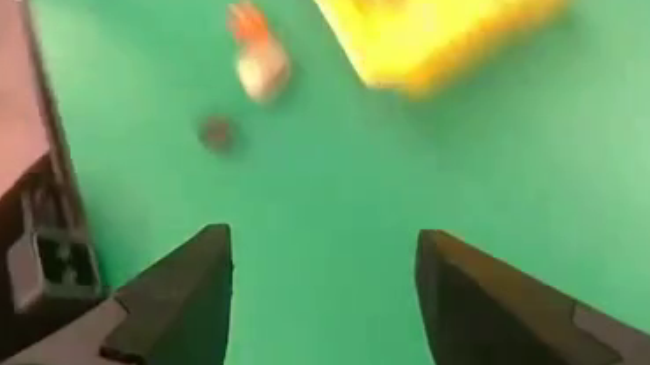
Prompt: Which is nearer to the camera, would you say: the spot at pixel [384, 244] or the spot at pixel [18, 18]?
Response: the spot at pixel [384, 244]

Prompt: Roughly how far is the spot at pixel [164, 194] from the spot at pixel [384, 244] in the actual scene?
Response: ~15.7 cm

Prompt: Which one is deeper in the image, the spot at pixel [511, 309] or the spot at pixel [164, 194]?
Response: the spot at pixel [164, 194]

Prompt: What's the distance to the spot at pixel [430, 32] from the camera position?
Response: ~28.5 cm

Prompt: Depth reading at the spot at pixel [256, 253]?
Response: ~33.8 cm

